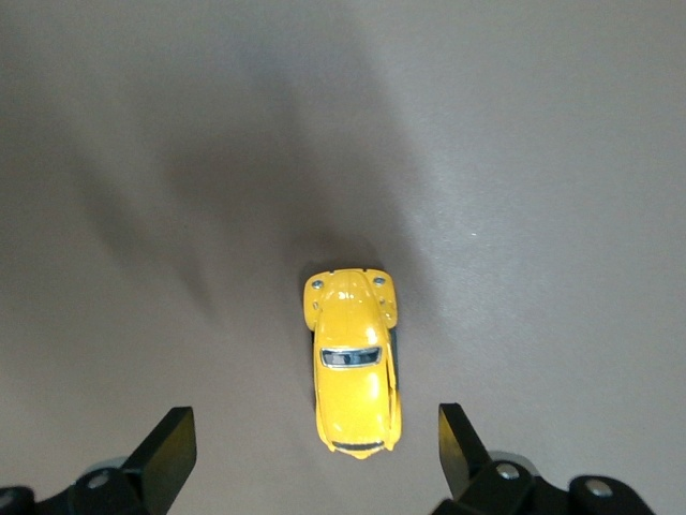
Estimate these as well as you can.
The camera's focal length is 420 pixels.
how far forward along the gripper's pointing direction is the yellow beetle car at <351, 310> relative to the finger tips
Reply in plain English.
=> About 3 centimetres along the axis.
Does the robot need to move its hand up or down, as its camera sees things, to point at the yellow beetle car at <351, 310>? Reply in plain English.
=> Up, as the camera sees it.
